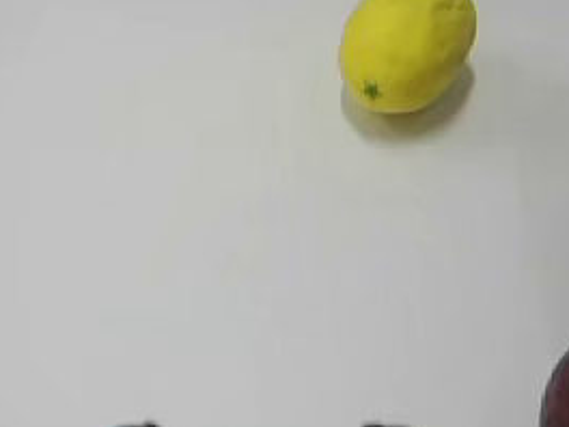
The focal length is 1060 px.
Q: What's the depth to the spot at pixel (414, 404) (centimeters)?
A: Roughly 40.1 cm
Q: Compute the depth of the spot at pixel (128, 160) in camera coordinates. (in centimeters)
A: Roughly 49.4 cm
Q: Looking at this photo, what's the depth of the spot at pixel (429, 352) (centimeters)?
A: Roughly 41.7 cm
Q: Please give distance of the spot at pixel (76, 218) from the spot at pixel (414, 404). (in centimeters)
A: Roughly 17.2 cm
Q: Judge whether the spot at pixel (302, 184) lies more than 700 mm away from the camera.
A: No
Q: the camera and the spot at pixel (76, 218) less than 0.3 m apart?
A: No
